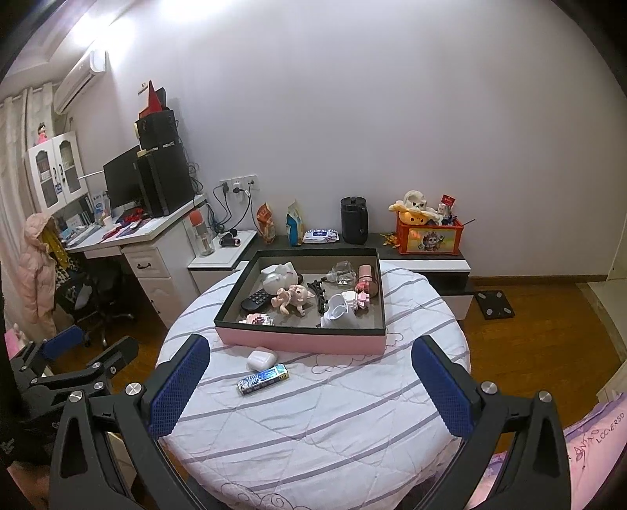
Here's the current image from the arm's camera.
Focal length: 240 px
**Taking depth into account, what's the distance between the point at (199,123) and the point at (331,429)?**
151.6 cm

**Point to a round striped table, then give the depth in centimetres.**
(313,424), 27.1 cm

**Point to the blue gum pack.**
(263,379)

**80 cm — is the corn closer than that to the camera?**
not in view

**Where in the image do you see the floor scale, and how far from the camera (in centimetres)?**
(492,304), 121.8 cm

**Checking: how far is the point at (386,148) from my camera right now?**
107.6 cm

